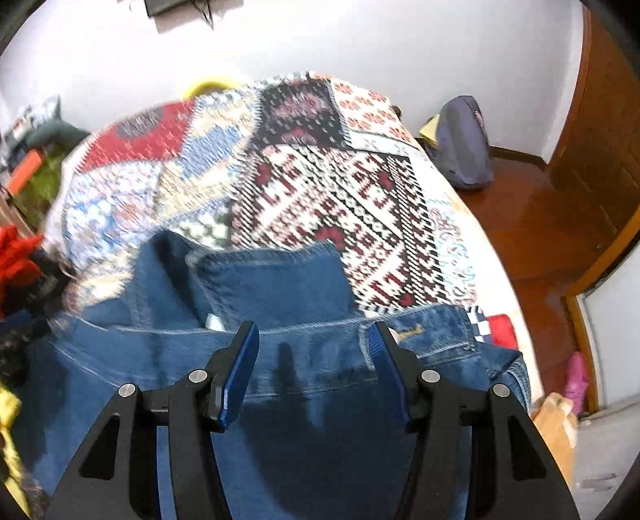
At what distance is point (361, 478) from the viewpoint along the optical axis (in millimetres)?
112

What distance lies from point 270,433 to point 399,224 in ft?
0.82

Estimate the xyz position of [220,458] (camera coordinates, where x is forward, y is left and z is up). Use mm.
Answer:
(113, 62, -126)

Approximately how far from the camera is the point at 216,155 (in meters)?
0.35

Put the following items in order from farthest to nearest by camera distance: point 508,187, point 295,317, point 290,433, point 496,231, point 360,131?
point 508,187, point 496,231, point 360,131, point 295,317, point 290,433

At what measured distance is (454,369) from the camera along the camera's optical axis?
0.14m

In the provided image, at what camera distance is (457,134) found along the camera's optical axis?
93.7cm

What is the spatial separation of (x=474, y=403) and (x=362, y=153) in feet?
1.05

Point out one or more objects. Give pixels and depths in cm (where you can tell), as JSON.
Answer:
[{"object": "purple backpack", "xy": [461, 147], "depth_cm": 94.6}, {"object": "jeans", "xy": [278, 282], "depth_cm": 17.9}, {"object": "wooden floor", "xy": [535, 225]}]

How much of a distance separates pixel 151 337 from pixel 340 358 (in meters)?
0.13

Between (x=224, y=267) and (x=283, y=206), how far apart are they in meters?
0.13

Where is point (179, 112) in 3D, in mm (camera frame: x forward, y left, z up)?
(401, 292, 314)

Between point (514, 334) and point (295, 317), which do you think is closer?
point (295, 317)

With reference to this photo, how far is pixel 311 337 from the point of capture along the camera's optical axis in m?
0.16

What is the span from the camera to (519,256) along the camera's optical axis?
2.691 ft

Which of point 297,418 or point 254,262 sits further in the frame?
point 254,262

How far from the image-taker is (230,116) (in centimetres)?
39.4

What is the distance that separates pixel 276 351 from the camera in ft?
0.51
